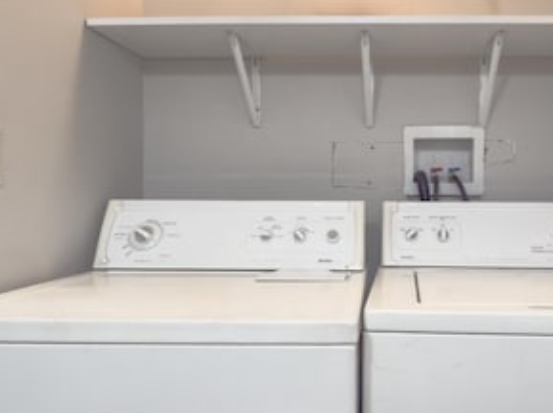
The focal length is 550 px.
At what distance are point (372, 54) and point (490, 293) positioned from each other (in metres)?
0.95

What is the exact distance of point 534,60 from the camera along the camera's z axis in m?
1.68

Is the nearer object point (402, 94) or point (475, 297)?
point (475, 297)

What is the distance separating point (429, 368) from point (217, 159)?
121 centimetres

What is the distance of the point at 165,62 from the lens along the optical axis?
1952mm

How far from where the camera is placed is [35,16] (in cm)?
140

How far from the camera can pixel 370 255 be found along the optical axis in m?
1.83

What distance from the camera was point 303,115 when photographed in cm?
186

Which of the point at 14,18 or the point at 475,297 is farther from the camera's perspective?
the point at 14,18

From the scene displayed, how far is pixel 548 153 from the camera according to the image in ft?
5.51

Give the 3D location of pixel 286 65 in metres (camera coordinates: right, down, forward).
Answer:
(0.05, -0.47, 1.86)

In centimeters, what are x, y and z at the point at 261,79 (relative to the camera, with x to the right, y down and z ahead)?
(-3, -43, 188)

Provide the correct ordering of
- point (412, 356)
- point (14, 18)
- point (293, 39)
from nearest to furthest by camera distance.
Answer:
1. point (412, 356)
2. point (14, 18)
3. point (293, 39)

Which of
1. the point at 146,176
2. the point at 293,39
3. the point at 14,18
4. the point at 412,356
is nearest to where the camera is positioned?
the point at 412,356

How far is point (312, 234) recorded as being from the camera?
5.20 ft

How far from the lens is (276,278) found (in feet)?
4.63

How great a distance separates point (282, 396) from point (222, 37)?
112cm

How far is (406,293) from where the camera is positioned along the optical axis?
3.64 ft

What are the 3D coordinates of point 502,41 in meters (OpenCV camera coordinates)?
(0.66, -0.48, 1.49)

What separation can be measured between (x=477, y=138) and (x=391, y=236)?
1.51 feet

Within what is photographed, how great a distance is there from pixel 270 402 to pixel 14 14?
1.01m

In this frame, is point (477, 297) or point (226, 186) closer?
point (477, 297)

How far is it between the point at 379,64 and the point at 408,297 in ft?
3.23
